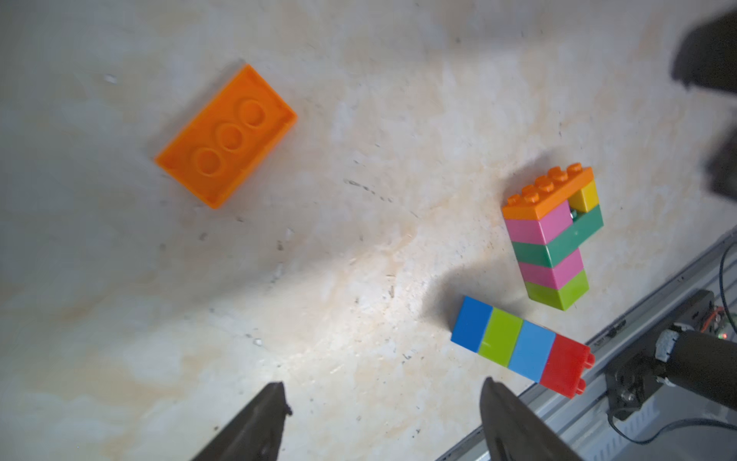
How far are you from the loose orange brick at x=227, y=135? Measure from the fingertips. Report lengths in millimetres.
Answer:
Around 129 mm to the loose orange brick at x=227, y=135.
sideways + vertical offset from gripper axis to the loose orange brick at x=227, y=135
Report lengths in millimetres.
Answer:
The in-plane displacement from the gripper axis to the loose orange brick at x=227, y=135 amounts to 74 mm left and 75 mm up.
